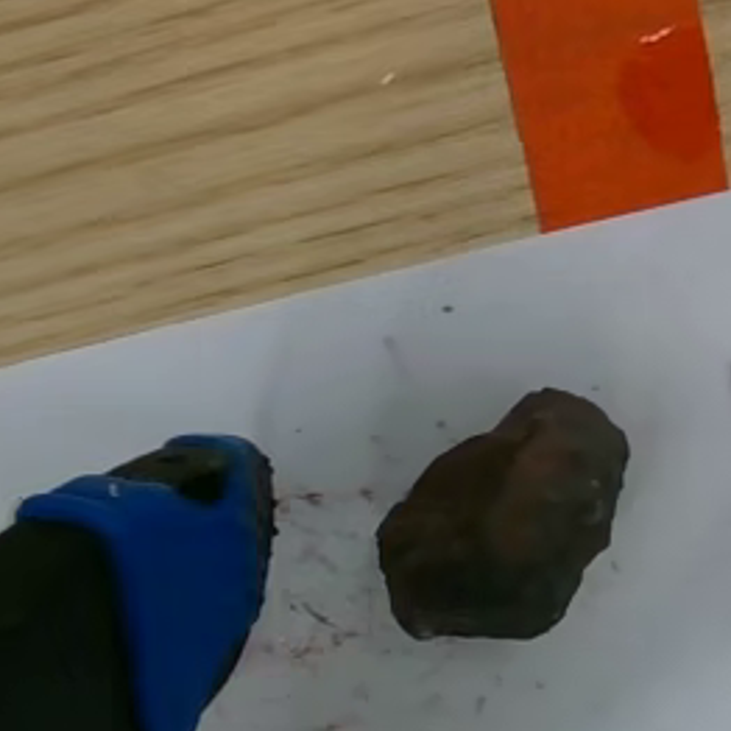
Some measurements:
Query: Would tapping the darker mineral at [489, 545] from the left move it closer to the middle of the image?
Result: no
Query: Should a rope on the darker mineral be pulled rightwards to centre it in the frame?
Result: no
